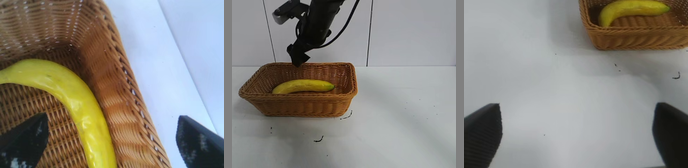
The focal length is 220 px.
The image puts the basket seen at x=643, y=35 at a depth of 33.8 centimetres.
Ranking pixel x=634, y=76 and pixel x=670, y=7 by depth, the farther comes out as pixel x=670, y=7.
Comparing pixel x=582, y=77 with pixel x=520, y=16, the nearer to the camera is pixel x=582, y=77.
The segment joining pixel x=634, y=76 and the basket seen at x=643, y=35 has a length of 6.9 centimetres.
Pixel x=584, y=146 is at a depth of 30.0 centimetres.
